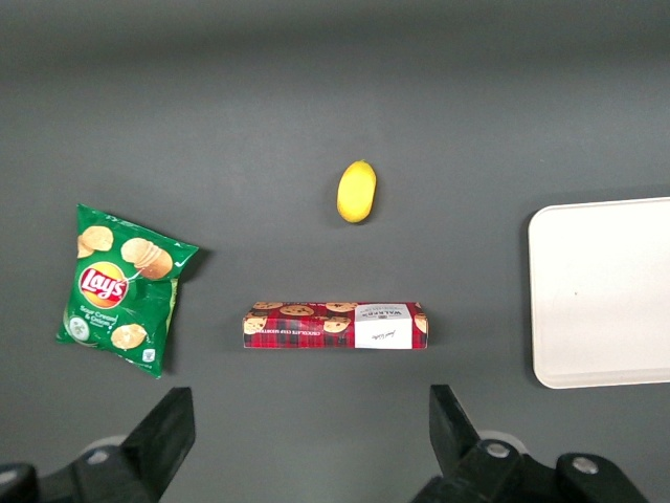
Whats the length of the yellow lemon
(Unit: cm) -> About 8.4 centimeters
What depth would a depth sensor at the camera report for the yellow lemon? (Unit: cm) -> About 53.4 centimeters
Please tell me the depth of the tray as seen from the camera. (Unit: cm) -> About 57.9 centimeters
What's the straight distance from the yellow lemon at (356, 192) over to the green chips bag at (125, 288)? (Unit: cm) -> About 33.5 centimeters
What's the minimum gripper opening that fits around the yellow lemon? (Unit: cm) -> About 5.1 centimeters
